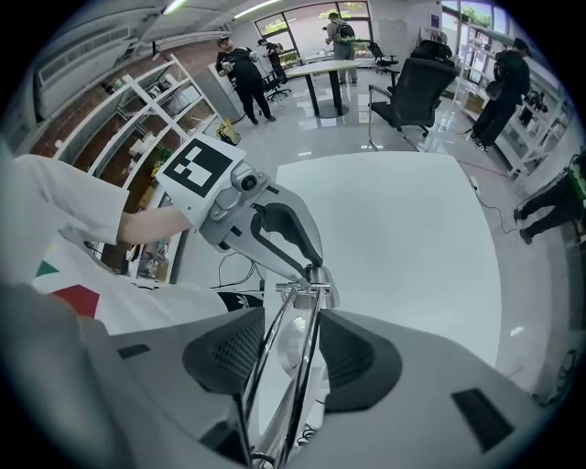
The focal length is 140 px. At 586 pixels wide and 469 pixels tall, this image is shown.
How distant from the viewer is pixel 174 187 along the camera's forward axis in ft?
0.334

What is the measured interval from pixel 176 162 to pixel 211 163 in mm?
36

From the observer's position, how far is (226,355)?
62mm

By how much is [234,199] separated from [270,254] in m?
0.069

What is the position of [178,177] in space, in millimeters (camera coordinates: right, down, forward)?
(-105, -57, 102)

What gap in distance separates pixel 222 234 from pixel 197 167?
0.238ft

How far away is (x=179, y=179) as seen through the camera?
0.102 metres

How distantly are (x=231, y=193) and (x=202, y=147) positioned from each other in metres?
0.056

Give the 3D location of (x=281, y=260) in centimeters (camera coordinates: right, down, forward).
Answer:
(-1.0, 2.4, 14.9)

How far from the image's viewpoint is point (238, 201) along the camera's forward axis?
137mm

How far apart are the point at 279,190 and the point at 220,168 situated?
0.074 m

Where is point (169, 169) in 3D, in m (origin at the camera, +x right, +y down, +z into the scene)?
(-0.115, -0.065, 0.099)

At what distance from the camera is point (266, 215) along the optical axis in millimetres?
171

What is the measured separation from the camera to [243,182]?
127 millimetres

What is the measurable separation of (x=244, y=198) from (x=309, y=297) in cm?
13.0

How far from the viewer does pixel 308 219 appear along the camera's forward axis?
0.535 ft

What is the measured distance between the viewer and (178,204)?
10.4 cm

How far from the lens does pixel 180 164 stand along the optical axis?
102 mm
